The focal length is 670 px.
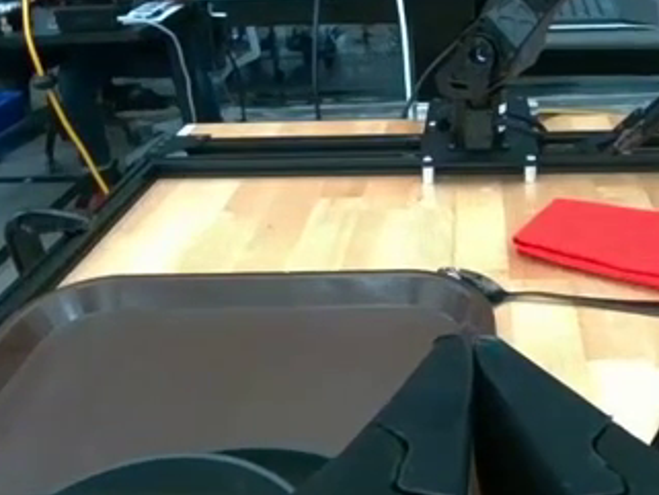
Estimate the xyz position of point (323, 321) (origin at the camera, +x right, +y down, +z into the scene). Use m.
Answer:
(-0.004, 0.057, 0.517)

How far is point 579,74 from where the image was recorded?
0.950 meters

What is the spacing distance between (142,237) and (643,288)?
0.464 m

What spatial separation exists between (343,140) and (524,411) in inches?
29.13

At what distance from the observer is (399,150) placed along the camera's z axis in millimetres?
757

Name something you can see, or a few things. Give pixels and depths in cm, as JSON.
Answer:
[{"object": "plate", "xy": [185, 475], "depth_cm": 29.1}]

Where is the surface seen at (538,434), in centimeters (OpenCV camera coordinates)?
(2.3, 2.0, 7.0)

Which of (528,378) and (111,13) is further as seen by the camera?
(111,13)

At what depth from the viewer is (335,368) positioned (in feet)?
1.530

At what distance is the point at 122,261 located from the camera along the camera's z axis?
2.079 feet

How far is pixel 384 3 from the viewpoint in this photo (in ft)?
3.242

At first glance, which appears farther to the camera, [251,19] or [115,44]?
[115,44]

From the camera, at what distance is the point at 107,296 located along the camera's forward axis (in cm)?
55.3

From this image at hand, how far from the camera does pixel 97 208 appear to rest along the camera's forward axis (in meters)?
0.689

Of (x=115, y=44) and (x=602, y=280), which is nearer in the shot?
(x=602, y=280)

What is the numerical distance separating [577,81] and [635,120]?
0.308 metres

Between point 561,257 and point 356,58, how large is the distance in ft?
8.548

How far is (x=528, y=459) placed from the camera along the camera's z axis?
71 millimetres
